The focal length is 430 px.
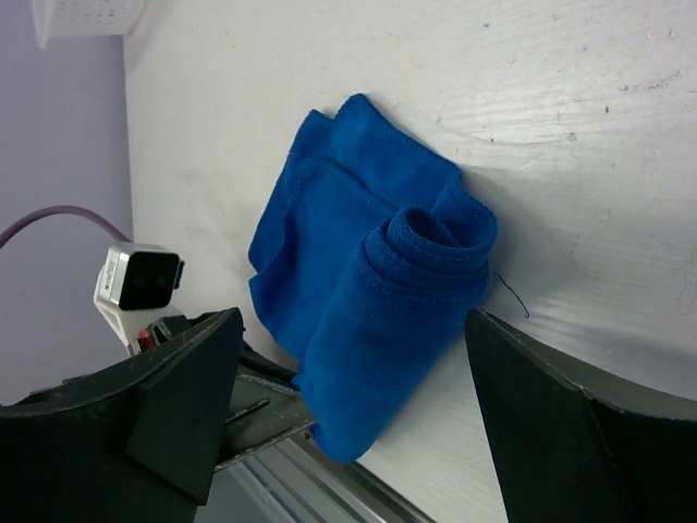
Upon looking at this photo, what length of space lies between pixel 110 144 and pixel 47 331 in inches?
12.02

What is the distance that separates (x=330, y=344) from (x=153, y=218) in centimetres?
50.1

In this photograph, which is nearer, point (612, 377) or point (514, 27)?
point (612, 377)

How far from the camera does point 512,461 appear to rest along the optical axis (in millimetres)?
109

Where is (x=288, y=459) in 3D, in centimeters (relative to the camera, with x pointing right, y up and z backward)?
(-5.6, -15.6, -34.8)

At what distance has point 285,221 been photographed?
271 mm

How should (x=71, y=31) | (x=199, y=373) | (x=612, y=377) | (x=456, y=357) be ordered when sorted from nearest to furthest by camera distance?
(x=612, y=377)
(x=199, y=373)
(x=456, y=357)
(x=71, y=31)

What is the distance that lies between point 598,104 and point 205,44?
37.3cm

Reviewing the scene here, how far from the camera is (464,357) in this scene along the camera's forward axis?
0.21 meters

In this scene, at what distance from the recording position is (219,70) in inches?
15.10

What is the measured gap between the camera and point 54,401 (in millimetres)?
70

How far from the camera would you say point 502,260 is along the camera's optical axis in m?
0.18

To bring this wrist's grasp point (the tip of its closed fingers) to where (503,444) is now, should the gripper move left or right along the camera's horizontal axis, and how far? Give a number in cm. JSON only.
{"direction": "right", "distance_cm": 4.1}

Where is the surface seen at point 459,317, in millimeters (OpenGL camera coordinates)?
(41, -20, -172)

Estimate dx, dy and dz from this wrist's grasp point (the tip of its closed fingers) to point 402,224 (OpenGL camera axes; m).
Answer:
(0.017, 0.033, -0.002)

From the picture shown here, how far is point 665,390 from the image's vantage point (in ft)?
0.47

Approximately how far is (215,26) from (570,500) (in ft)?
1.43

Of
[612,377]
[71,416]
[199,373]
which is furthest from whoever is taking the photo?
[199,373]

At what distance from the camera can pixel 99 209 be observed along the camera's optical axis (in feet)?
2.19

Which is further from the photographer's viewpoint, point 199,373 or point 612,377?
point 199,373

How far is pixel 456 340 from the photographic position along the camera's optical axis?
0.21 m

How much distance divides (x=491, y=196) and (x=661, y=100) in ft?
0.22

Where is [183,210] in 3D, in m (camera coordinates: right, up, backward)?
(-0.200, 0.066, -0.493)

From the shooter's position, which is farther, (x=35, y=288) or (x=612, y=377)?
(x=35, y=288)

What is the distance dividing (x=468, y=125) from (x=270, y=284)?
0.517 ft

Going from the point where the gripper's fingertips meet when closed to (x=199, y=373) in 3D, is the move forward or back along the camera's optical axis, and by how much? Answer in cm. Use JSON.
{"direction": "back", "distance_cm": 3.8}

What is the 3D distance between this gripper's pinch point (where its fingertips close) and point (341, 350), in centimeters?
3.8
